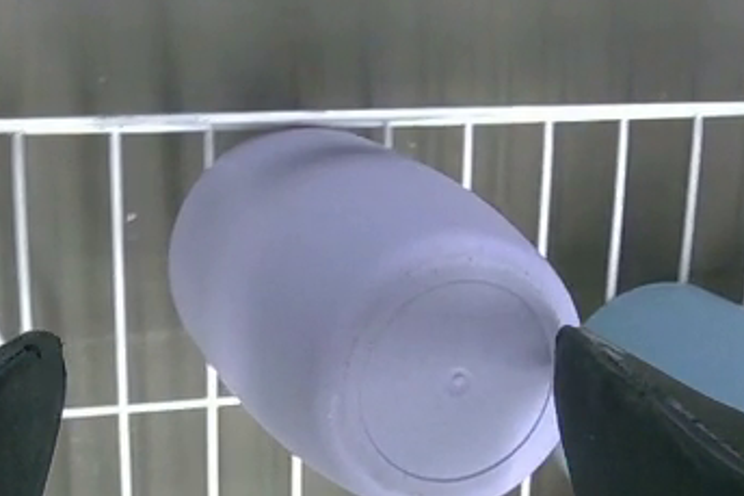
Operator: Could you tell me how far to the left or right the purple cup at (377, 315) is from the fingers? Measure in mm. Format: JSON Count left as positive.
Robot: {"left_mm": -12}
